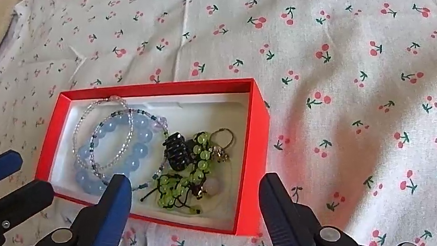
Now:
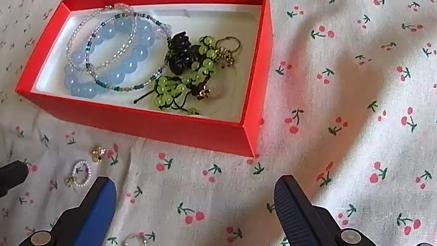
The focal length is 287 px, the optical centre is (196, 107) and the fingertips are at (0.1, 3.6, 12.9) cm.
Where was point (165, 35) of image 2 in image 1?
[162, 129]
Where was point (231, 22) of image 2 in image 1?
[223, 112]
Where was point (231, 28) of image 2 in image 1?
[223, 118]
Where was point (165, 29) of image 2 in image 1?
[161, 123]
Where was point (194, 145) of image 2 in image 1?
[202, 230]
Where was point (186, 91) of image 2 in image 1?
[186, 191]
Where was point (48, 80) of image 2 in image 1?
[61, 174]
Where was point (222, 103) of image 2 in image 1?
[221, 198]
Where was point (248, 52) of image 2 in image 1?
[241, 143]
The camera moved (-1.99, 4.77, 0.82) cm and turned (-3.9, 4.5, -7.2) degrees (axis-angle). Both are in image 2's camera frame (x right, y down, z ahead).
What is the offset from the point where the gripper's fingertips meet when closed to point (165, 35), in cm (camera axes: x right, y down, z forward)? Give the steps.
Match in image 1: (162, 129)
Lens distortion: small
Without the rotation = (162, 129) rotated by (3.9, -4.5, 7.2) degrees = (138, 104)
Disparity in y = 104 - 35 = 69 px
Pixels from centre = 104 - 107 = -3 px
Depth = (focal length × move down - pixels from centre × move ahead) / disparity = (287 × 4.77 - (-3) × 0.82) / 69 = (1368.99 - (-2.46)) / 69 = 1371.45 / 69 = 19.9 cm
Right of the camera = (x - centre x) × depth / focal length = (165 - 196) × 19.9 / 287 = -2.1 cm
Down from the camera = (y - centre y) × depth / focal length = (35 - 107) × 19.9 / 287 = -5.0 cm
Offset = (right, down, depth) - fingertips = (-2.1, -5.0, 19.9) - (0.1, 3.6, 12.9) = (-2.2, -8.6, 7.0) cm
Would closing now pinch that exact spot? no
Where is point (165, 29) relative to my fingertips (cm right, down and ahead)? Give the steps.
Match in image 1: (161, 123)
Lens distortion: small
Without the rotation = (161, 123) rotated by (3.9, -4.5, 7.2) degrees = (137, 98)
Disparity in y = 98 - 29 = 69 px
Pixels from centre = 98 - 107 = -9 px
Depth = (focal length × move down - pixels from centre × move ahead) / disparity = (287 × 4.77 - (-9) × 0.82) / 69 = (1368.99 - (-7.38)) / 69 = 1376.37 / 69 = 19.9 cm
Right of the camera ≈ -2.2 cm
Down from the camera ≈ -5.6 cm
Offset = (right, down, depth) - fingertips = (-2.2, -5.6, 19.9) - (0.1, 3.6, 12.9) = (-2.3, -9.2, 7.0) cm
Would closing now pinch that exact spot? no
